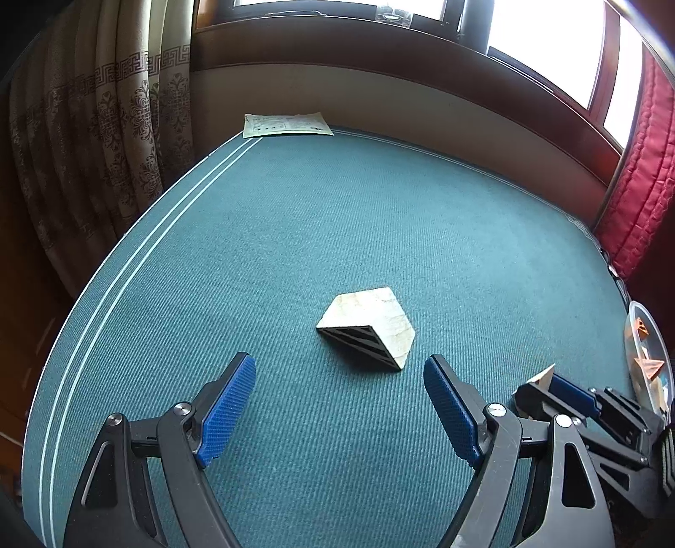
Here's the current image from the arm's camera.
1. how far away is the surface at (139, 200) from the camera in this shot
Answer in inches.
~18.3 in
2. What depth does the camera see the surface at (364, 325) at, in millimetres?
~131 mm
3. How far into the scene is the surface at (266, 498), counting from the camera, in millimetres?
~91 mm
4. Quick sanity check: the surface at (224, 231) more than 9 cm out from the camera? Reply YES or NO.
YES
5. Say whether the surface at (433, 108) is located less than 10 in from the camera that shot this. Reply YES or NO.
NO
